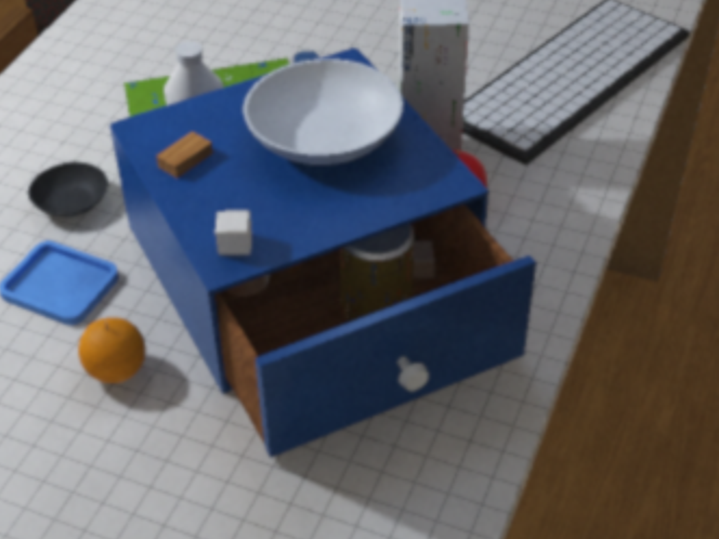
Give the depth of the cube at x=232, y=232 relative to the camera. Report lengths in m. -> 1.10
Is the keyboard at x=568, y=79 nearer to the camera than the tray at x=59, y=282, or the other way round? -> tray
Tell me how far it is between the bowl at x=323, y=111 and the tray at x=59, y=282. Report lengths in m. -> 0.35
